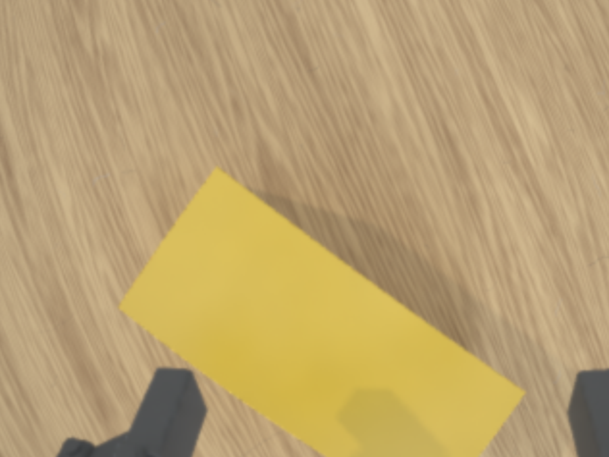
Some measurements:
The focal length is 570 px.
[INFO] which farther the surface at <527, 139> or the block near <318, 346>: surface at <527, 139>
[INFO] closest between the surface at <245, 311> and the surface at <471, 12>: surface at <245, 311>
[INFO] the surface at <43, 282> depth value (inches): 10
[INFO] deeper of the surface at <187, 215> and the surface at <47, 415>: surface at <47, 415>
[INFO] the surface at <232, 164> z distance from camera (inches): 10
